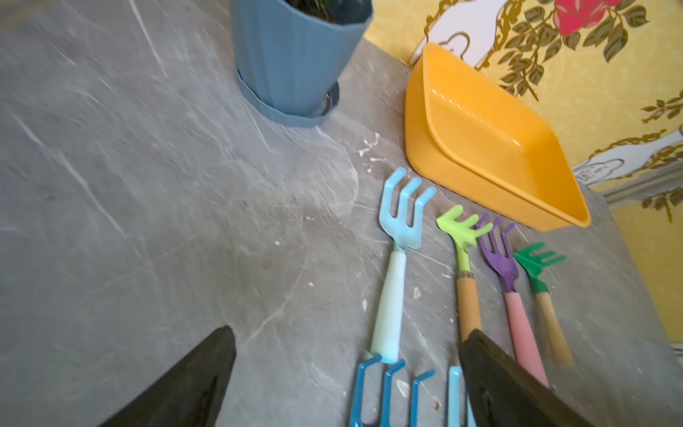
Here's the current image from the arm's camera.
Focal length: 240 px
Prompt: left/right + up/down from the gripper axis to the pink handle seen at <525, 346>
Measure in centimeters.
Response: 22.5 to the right, 18.9 down

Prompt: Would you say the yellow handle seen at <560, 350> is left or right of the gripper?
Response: right

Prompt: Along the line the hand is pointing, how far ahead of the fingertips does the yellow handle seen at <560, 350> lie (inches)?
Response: 5.4

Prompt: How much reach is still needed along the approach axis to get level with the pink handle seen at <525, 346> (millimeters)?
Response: 128

